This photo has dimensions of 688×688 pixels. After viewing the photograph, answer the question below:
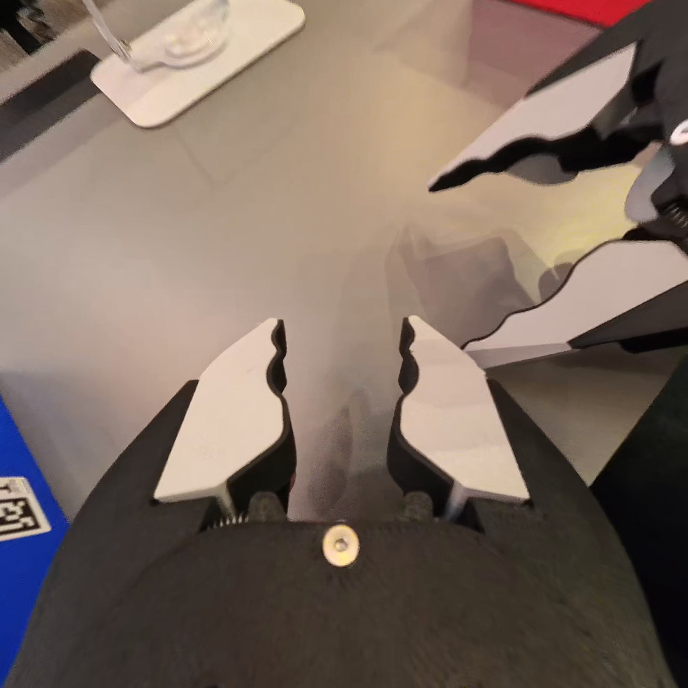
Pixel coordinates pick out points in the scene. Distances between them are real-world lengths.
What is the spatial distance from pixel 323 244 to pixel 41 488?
24.0 centimetres

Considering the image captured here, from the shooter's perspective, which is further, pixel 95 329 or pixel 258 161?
pixel 258 161

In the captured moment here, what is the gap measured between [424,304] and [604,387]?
0.107 meters

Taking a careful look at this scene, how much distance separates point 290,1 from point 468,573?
1.761ft

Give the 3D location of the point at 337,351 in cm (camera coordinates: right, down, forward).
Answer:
(-0.5, 0.6, 18.9)

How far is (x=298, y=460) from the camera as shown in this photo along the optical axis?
17.0 centimetres

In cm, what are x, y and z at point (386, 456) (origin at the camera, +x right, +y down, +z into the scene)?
(2.4, 6.3, 16.4)

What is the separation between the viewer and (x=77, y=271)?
0.809 feet

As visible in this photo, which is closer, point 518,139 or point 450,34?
point 518,139

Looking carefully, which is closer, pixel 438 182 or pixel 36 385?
pixel 438 182

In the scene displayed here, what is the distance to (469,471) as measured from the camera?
2.54 inches

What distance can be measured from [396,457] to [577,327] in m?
0.094

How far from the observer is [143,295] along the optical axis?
227mm

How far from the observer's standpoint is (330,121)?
264mm

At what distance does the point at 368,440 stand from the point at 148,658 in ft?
0.449

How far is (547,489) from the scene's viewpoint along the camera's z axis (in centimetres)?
6.1

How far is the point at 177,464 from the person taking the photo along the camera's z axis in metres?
0.066

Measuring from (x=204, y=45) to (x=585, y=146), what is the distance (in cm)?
40.2

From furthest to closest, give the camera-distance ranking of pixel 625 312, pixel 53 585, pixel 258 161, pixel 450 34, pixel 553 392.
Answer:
1. pixel 450 34
2. pixel 258 161
3. pixel 553 392
4. pixel 625 312
5. pixel 53 585

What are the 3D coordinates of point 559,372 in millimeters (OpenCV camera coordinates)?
(123, 17, 166)

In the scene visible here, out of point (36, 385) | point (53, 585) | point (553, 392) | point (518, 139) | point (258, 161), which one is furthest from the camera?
point (258, 161)

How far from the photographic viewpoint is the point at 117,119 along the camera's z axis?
1.028 feet

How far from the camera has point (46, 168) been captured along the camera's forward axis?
302mm
